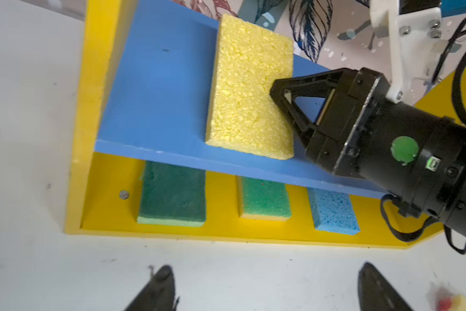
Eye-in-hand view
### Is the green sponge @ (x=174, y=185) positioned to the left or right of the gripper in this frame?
Left.

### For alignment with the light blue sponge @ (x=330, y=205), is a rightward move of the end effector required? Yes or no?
Yes.

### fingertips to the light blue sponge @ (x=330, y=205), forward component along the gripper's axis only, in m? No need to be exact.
0.25 metres.

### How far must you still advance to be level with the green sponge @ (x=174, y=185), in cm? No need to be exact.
18 centimetres.

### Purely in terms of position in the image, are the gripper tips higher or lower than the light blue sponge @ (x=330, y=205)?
Lower.

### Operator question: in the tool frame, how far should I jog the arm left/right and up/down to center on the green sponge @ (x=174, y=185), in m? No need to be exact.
Left 0.10 metres; down 0.11 metres.

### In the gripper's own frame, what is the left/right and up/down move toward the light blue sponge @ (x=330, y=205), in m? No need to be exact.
Right 0.10 metres; down 0.21 metres.

